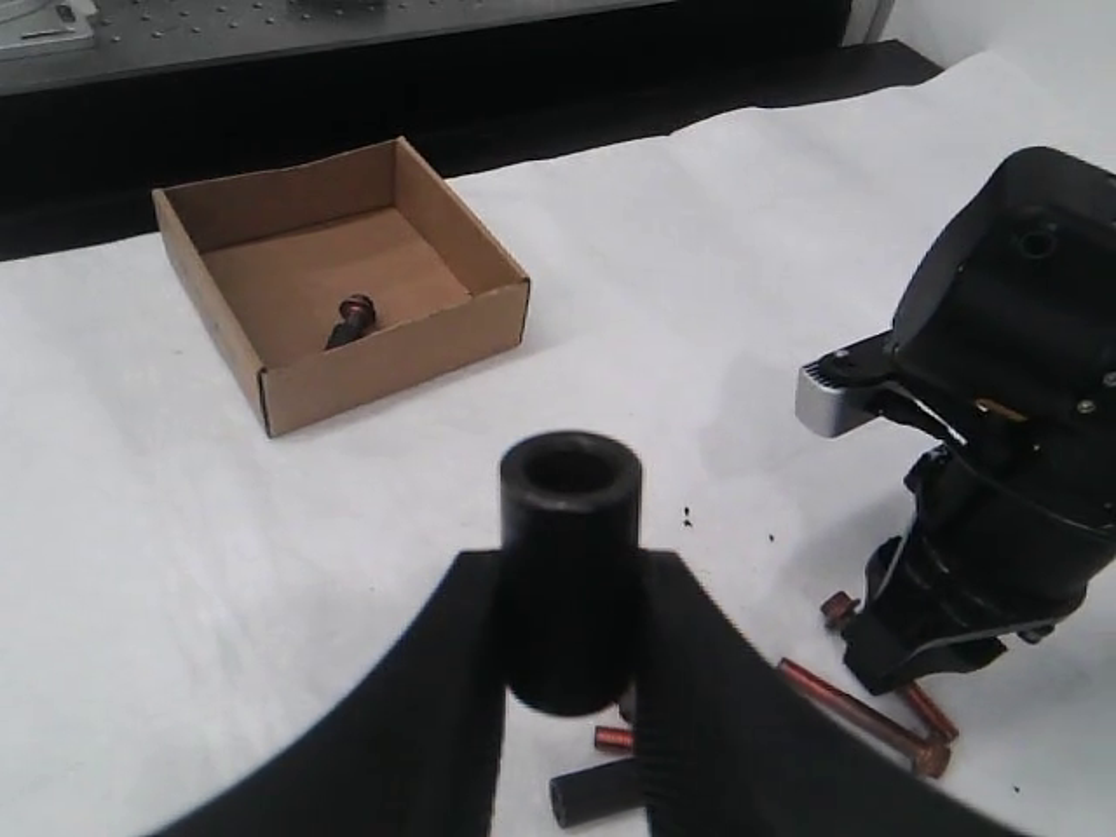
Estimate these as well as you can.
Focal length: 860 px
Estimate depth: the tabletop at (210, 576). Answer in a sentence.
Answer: Measured from the camera, the tabletop is 37.2 centimetres away.
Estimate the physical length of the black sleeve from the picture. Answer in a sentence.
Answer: From one end to the other, the black sleeve is roughly 3.6 centimetres.
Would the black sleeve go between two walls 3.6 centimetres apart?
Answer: Yes
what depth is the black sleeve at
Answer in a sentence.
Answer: From where the picture was taken, the black sleeve is about 9.6 centimetres away.
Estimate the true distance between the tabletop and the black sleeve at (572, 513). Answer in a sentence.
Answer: The direct distance between the tabletop and the black sleeve works out to 32.2 centimetres.
